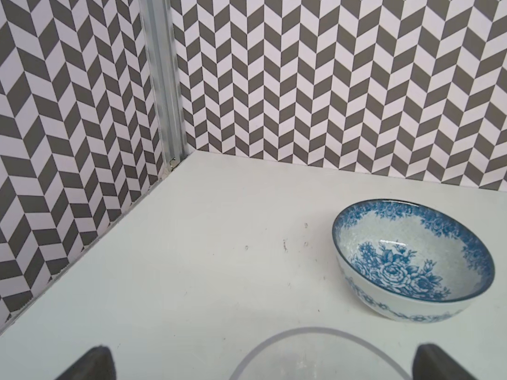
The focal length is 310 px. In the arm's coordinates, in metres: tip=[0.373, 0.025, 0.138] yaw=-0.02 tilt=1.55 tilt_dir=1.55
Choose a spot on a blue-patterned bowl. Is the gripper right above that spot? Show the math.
Blue-patterned bowl: pixel (412, 258)
Spot straight below the gripper: below the picture
Error right in the picture ≈ 0.165 m
Error up in the picture ≈ 0.161 m
Picture right, in the arm's axes = (cos(yaw), sin(yaw)) = (cos(-0.02), sin(-0.02)) = (1.000, -0.020)
Picture up, in the arm's axes = (-sin(yaw), cos(yaw)) = (0.020, 1.000)
Move = error right × picture right + error up × picture up = 0.165 × (1.000, -0.020) + 0.161 × (0.020, 1.000) = (0.168, 0.158) m
Goal = tip + move = (0.373, 0.025) + (0.168, 0.158) = (0.541, 0.183) m
Distance to move = √(0.168² + 0.158²) = 0.231 m
Lined up (within 0.02 m)? 0.231 ≥ 0.02, so no
